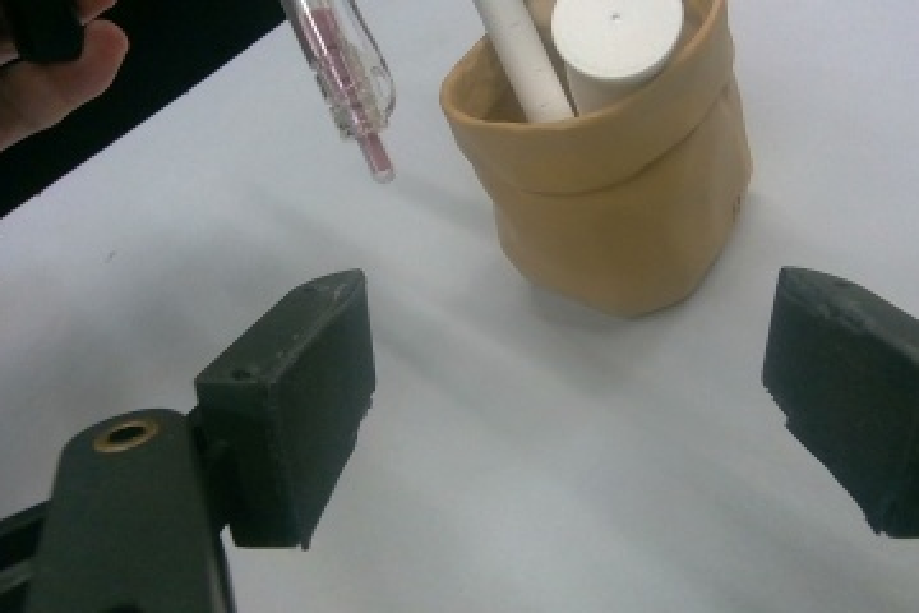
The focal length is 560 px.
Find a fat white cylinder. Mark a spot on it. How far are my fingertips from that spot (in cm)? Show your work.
Where the fingertips would meet: pixel (573, 338), depth ~ 11.2 cm
Fat white cylinder: pixel (616, 34), depth ~ 11.3 cm
Ahead = object depth - fingertip depth = 11.3 - 11.2 = 0.1 cm
Right of the fingertips ~ 0.9 cm
Down from the fingertips ~ -6.2 cm
Distance = sqrt(ahead**2 + right**2 + down**2) = sqrt(0.1**2 + 0.9**2 + (-6.2)**2) = 6.3 cm
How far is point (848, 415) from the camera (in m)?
0.08
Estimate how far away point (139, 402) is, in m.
0.23
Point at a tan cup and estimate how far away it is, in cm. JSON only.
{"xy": [616, 185], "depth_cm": 13.1}
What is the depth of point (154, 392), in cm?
22.6
